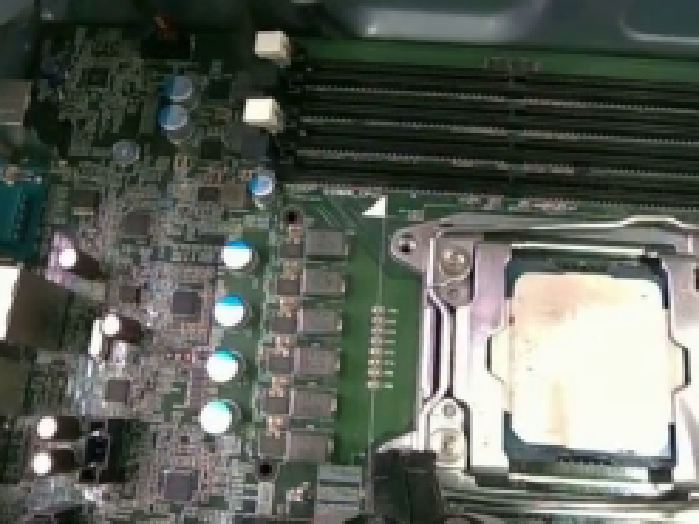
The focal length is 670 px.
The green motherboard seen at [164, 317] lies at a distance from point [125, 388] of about two centimetres.
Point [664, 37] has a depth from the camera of nineteen centimetres.
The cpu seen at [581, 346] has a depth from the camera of seventeen centimetres.
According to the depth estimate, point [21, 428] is seventeen centimetres from the camera.
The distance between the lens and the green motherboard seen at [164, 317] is eighteen centimetres.
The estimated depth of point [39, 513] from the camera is seventeen centimetres.
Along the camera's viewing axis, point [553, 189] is eighteen centimetres out.
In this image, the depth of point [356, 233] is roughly eighteen centimetres.
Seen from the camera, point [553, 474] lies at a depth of seventeen centimetres.
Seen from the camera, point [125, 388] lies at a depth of eighteen centimetres.
